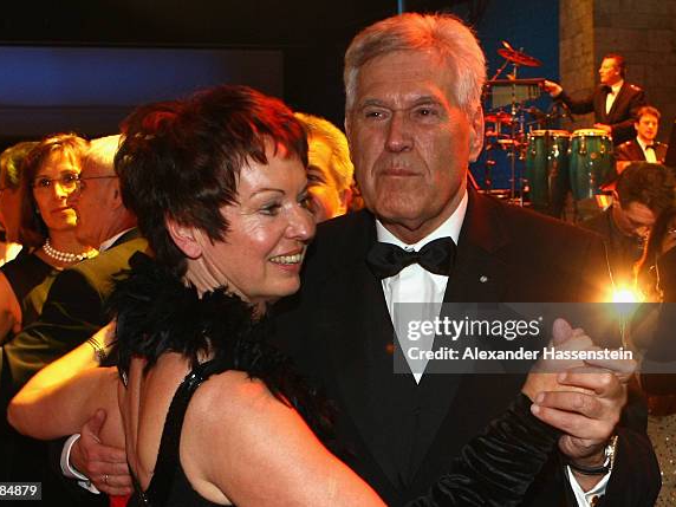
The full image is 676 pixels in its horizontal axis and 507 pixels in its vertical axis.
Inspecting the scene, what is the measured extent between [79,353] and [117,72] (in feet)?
46.6

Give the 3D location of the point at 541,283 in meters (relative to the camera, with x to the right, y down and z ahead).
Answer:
(0.48, 0.07, 2.40)

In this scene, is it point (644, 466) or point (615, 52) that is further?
point (615, 52)

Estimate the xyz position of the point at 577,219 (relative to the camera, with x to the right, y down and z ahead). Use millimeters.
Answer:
(2681, -384, 11494)

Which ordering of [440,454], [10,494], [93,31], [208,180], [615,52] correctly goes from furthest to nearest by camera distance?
[93,31] → [615,52] → [10,494] → [440,454] → [208,180]

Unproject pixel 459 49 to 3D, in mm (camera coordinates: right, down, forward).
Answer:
(301, -508, 2544)

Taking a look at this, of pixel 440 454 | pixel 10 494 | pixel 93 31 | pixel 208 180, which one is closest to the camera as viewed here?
pixel 208 180

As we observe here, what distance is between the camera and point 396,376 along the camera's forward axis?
2400 mm

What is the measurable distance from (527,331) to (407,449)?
1.27ft

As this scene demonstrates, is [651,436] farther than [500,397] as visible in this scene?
Yes

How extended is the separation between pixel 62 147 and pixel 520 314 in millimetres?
2383

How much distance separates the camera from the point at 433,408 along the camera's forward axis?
233 centimetres

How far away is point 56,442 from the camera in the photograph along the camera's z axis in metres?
2.59

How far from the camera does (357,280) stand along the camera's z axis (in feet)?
8.35

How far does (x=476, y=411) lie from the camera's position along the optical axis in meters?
2.29

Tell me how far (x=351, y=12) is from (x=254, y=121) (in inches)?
489

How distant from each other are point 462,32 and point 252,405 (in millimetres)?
1247

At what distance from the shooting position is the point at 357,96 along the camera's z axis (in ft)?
8.56

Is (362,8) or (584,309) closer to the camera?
(584,309)

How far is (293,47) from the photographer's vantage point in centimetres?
1553

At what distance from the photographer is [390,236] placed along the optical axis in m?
2.62

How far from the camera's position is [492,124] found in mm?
12330

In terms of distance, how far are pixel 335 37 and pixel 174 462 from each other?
43.6ft
